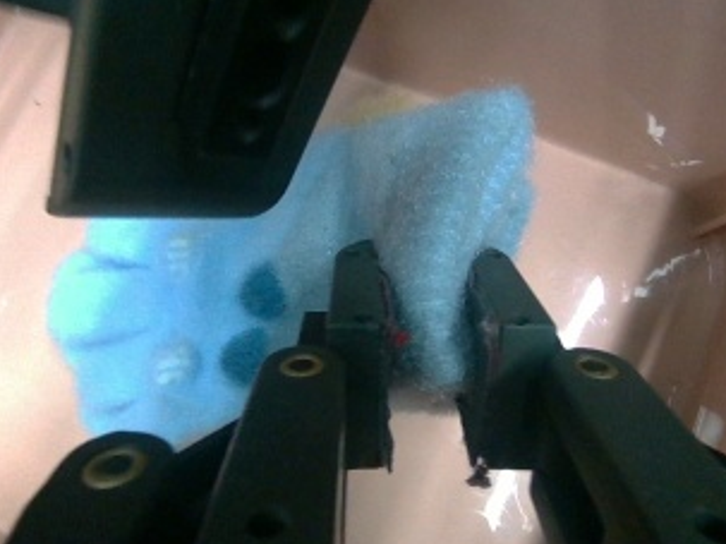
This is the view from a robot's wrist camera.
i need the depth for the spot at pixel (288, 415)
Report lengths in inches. about 2.5 inches
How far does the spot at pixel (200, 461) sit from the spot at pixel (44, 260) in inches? about 5.2 inches
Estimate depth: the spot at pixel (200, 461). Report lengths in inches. about 2.6 inches
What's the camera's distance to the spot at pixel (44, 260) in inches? about 6.5 inches
